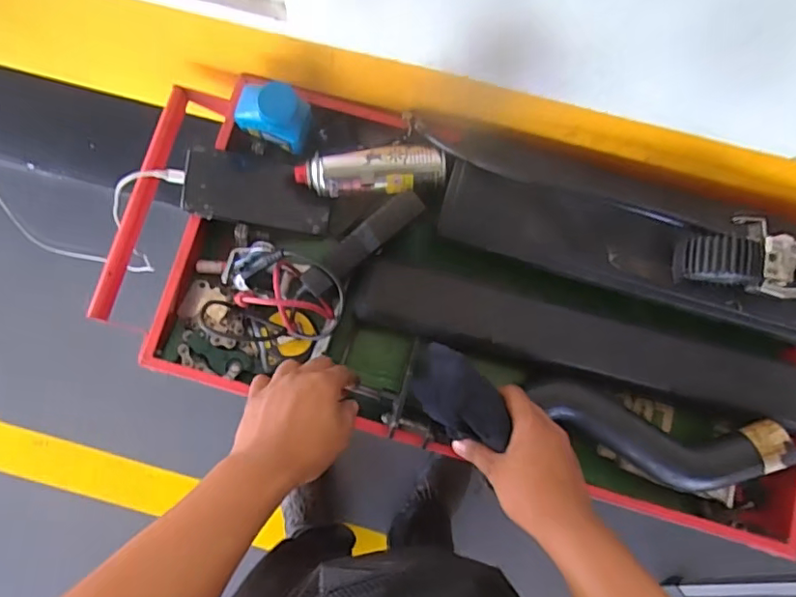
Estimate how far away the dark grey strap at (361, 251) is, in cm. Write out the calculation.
Edge pixels: (301, 294), (415, 193)
Actual span ≈ 15.7 cm
Span in pixels = √((415 - 301)² + (294 - 193)²) = 152 px
Focal length ≈ 570 px
Depth = focal length × actual span / span in pixels = 570 × 15.7 / 152 = 58.9 cm
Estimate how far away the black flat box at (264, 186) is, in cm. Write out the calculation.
Edge pixels: (185, 178), (330, 202)
Actual span ≈ 16.6 cm
Span in pixels = √((330 - 185)² + (202 - 178)²) = 147 px
Depth = focal length × actual span / span in pixels = 570 × 16.6 / 147 = 64.4 cm
